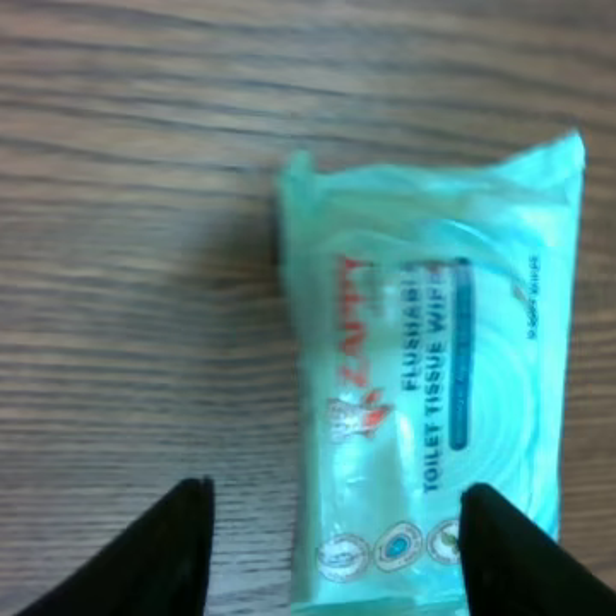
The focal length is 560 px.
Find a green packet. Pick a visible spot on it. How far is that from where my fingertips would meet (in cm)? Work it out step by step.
Where the fingertips would meet: at (339, 509), depth ≈ 9.5 cm
Green packet: at (426, 250), depth ≈ 12.9 cm
Ahead = object depth - fingertip depth = 12.9 - 9.5 = 3.4 cm
Right of the fingertips ≈ 2.0 cm
Down from the fingertips ≈ -4.8 cm
Distance = sqrt(ahead^2 + right^2 + down^2) = sqrt(3.4^2 + 2.0^2 + (-4.8)^2) = 6.2 cm
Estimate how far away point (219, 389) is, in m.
0.155
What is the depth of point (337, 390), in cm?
13.1
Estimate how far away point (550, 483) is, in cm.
15.0
